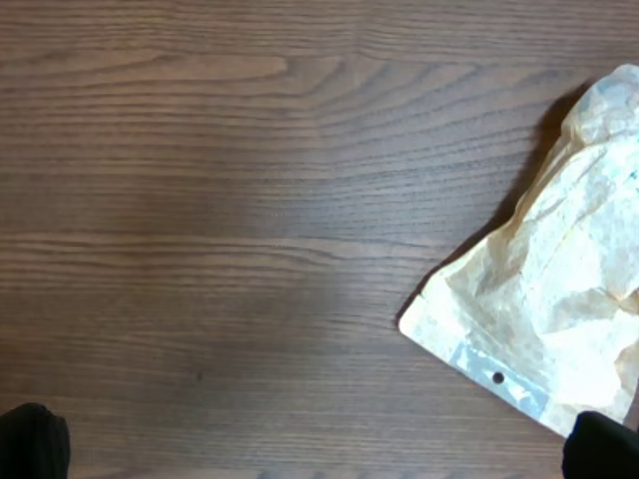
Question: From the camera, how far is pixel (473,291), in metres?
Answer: I'd estimate 0.347 metres.

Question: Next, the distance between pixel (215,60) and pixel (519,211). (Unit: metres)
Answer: It comes to 0.225 metres.

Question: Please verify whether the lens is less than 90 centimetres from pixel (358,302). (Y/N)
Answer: Y

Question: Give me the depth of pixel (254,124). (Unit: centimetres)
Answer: It's 36.1 centimetres away.

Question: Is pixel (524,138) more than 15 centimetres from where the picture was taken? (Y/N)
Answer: Y

